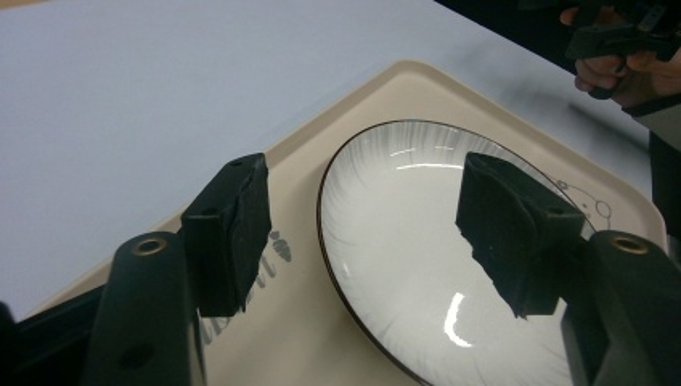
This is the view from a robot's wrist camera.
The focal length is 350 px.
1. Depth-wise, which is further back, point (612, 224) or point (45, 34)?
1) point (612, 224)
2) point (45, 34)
1
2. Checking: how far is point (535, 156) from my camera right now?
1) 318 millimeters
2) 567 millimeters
1
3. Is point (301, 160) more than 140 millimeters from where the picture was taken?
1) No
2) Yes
2
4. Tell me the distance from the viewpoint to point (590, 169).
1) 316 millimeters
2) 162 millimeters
1
